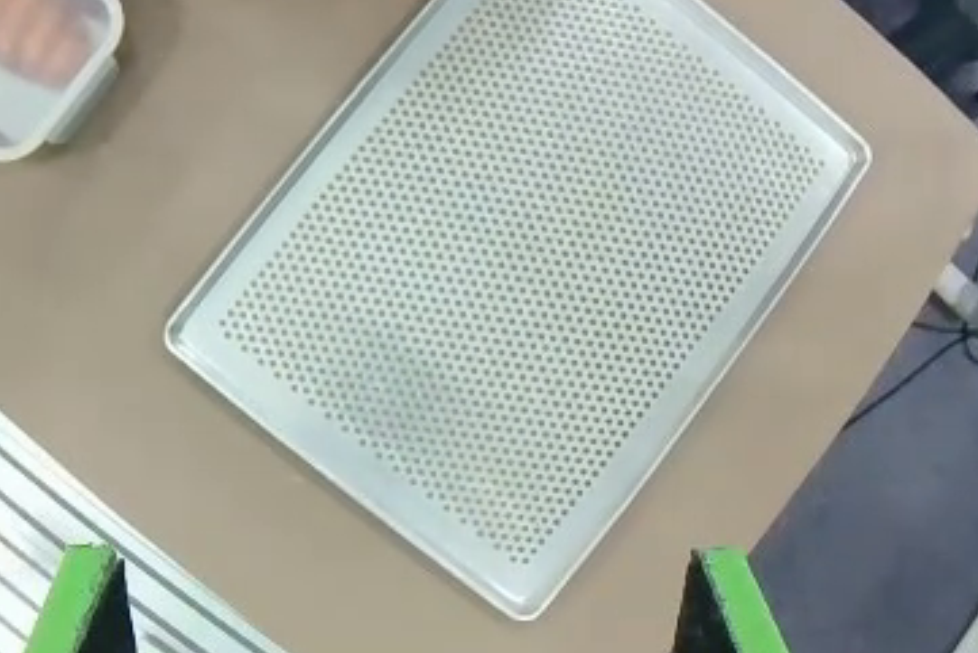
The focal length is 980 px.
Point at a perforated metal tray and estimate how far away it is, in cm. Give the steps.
Position in the image: (521, 237)
Edges: (339, 487), (717, 15)
Span in the image = √((717 - 339)² + (487 - 15)²) = 605 px
Physical span ≈ 40.8 cm
Distance = focal length · physical span / span in the image = 980 · 40.8 / 605 = 66.1 cm
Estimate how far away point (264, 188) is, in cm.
63.6
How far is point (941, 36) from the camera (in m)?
1.182
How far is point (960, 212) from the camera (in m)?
0.643
